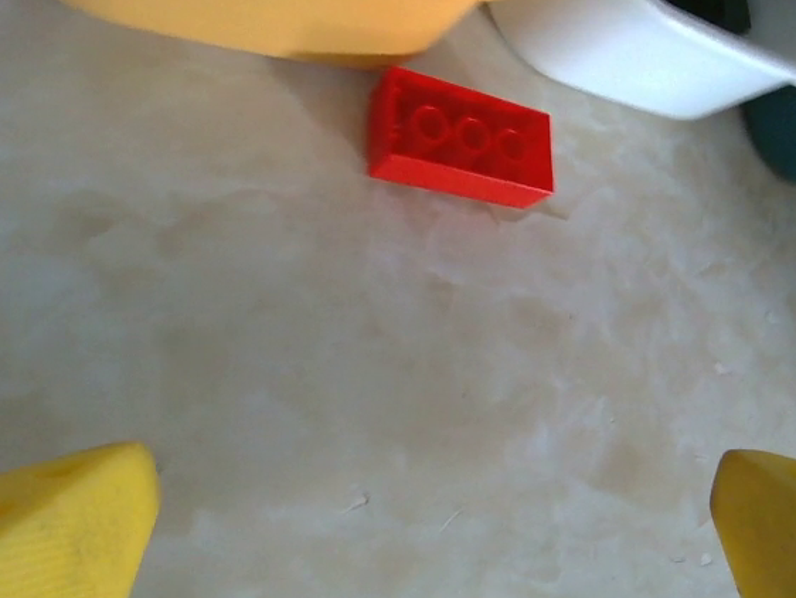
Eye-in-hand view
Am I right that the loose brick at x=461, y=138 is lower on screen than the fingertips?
No.

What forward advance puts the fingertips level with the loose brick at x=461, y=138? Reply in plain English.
In the gripper's forward direction, the gap from the tips to the loose brick at x=461, y=138 measures 11.8 centimetres.

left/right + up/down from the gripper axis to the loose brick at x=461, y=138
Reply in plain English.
In the gripper frame, pointing the fingers straight at the loose brick at x=461, y=138 calls for a shift of 0.9 centimetres right and 3.1 centimetres up.

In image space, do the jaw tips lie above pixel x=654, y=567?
Yes.

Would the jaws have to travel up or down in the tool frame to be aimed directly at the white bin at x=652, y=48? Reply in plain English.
To aim directly at the white bin at x=652, y=48, the end effector must shift, in its own frame, up.

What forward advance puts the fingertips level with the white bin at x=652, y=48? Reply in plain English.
In the gripper's forward direction, the gap from the tips to the white bin at x=652, y=48 measures 14.8 centimetres.

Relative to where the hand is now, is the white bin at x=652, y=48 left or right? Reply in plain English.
To grasp the white bin at x=652, y=48, the jaws have to slide right.

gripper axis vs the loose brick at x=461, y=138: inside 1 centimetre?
No

